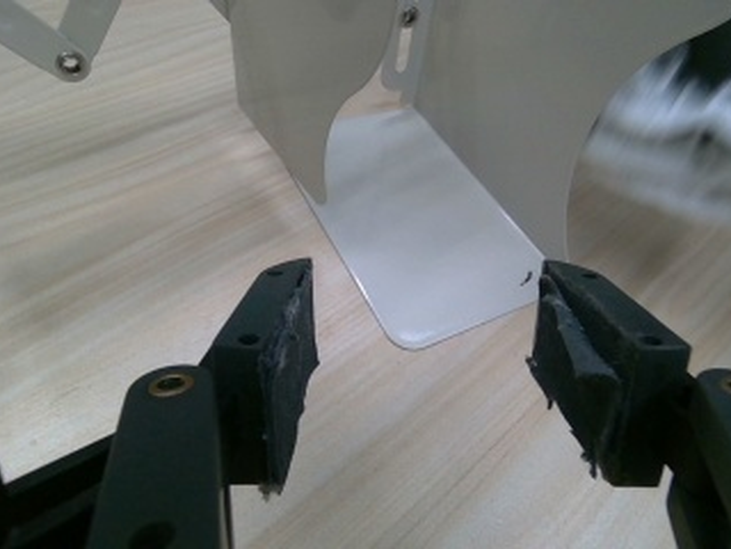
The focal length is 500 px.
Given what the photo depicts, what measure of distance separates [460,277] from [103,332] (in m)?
0.136

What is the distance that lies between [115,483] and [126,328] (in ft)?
0.457

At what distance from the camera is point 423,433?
0.164 meters

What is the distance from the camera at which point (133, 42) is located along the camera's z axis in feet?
0.969

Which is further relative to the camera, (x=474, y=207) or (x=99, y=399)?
(x=474, y=207)

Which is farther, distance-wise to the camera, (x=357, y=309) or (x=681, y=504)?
(x=357, y=309)

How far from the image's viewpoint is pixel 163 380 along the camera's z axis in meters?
0.071

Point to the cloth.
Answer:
(725, 172)

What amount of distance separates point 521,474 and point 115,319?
0.492 feet

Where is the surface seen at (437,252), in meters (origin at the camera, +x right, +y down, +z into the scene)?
(0.031, -0.009, 0.214)

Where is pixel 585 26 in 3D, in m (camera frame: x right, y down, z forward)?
(0.079, -0.089, 0.173)

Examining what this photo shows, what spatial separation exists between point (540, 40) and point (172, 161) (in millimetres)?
169

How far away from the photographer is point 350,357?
179 millimetres

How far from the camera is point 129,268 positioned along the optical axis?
19.5 cm

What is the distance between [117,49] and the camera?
0.948 feet

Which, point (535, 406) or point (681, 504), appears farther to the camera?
point (535, 406)

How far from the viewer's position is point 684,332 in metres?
0.199

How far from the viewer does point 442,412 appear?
0.169 meters
